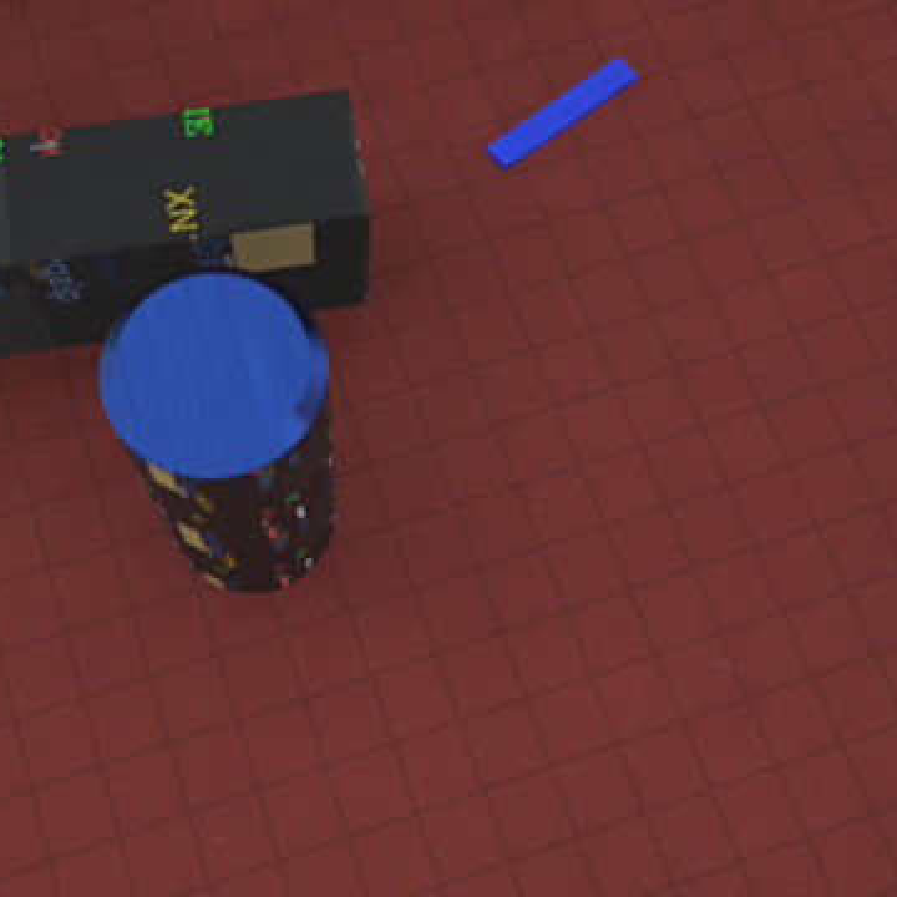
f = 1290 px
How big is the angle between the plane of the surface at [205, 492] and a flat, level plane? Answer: About 90°.
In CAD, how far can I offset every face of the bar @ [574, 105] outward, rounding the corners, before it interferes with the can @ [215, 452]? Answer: About 12.8 cm.
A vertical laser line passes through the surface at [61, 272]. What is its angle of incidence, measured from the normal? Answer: About 90°.
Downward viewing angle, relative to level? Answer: About 71°.
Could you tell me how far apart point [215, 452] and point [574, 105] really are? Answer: About 24.4 cm.
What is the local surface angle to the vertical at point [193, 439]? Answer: About 89°.
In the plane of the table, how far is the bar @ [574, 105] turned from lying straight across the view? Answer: About 39°.
